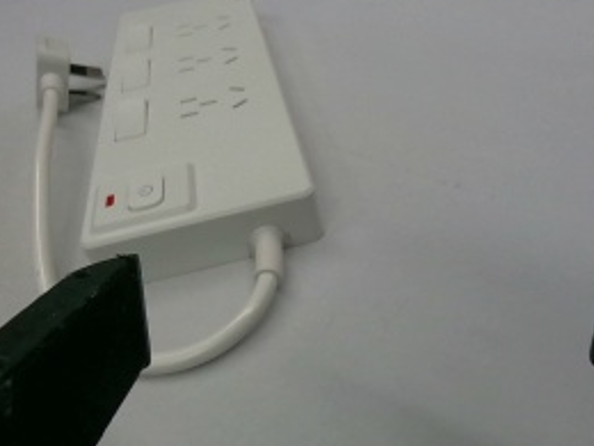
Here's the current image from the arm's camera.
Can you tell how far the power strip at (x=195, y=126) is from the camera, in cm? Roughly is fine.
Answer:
22 cm
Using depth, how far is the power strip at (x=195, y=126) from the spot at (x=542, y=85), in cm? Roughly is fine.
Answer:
17 cm
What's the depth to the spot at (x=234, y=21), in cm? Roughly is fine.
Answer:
29 cm
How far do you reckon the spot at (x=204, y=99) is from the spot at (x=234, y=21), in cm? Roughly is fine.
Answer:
8 cm
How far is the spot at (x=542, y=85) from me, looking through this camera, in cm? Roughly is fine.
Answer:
25 cm
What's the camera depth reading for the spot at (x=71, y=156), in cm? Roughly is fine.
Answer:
26 cm
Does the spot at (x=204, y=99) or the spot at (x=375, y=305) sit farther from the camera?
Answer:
the spot at (x=204, y=99)
